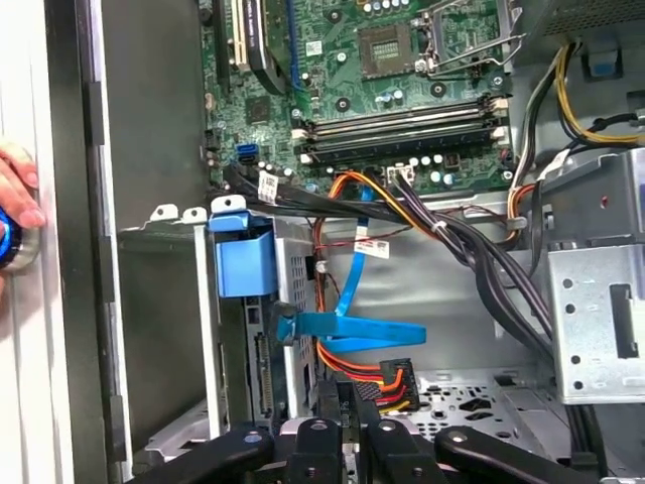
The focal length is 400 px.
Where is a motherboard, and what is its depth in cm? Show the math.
Location: (324, 88)
Endpoints: (205, 97), (507, 97)
Apparent size = 507 − 205 = 302 px
True size ≈ 24.1 cm
Depth = focal length × true size / apparent size = 400 × 24.1 / 302 = 31.9 cm
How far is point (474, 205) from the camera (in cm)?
30.6
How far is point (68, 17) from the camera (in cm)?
19.1
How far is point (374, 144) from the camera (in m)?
0.286
